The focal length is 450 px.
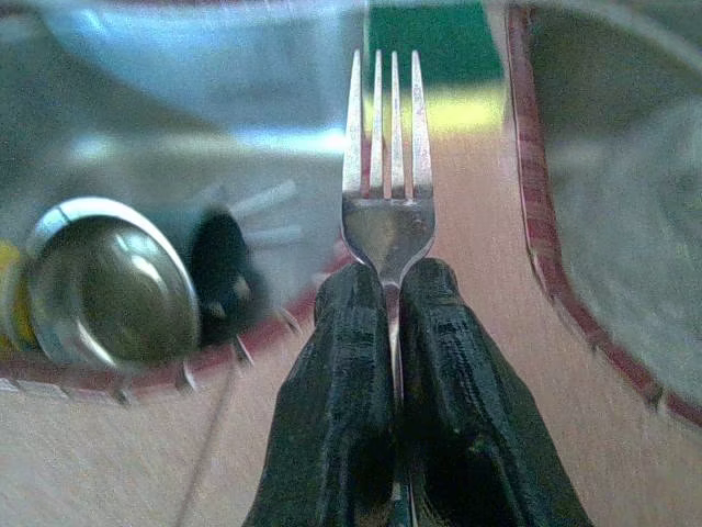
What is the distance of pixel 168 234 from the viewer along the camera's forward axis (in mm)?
293

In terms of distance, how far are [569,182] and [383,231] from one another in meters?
0.258

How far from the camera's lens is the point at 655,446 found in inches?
4.86

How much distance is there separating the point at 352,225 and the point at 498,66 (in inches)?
5.45

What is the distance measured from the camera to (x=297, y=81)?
0.391 m

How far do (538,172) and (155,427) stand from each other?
18.2 centimetres

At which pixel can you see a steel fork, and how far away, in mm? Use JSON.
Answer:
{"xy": [386, 228], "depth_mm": 113}

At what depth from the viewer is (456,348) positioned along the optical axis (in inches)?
2.61

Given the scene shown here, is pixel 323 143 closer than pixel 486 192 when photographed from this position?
No

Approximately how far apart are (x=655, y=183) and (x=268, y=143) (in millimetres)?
337

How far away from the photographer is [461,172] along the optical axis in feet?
0.654

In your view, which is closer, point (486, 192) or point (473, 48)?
point (486, 192)

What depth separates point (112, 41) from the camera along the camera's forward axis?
393 mm

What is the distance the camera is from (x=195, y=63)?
1.301 feet

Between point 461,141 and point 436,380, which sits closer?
point 436,380

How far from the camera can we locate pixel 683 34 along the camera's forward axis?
309mm

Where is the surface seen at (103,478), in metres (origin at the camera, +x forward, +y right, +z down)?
(0.134, -0.074, 0.067)

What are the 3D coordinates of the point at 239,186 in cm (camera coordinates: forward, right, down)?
(44.3, -10.9, -6.9)
